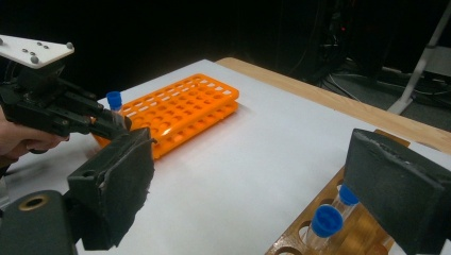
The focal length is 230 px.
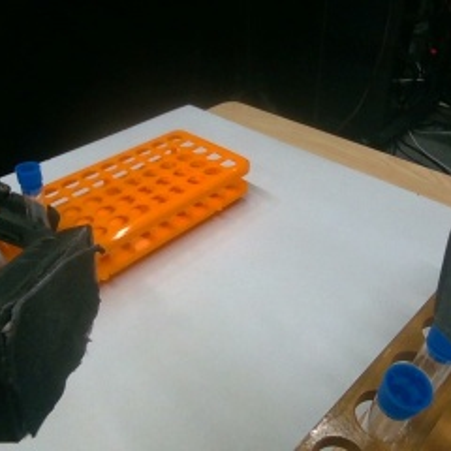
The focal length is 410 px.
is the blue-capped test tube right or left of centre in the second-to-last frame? left
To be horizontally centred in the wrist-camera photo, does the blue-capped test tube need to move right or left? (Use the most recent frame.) right
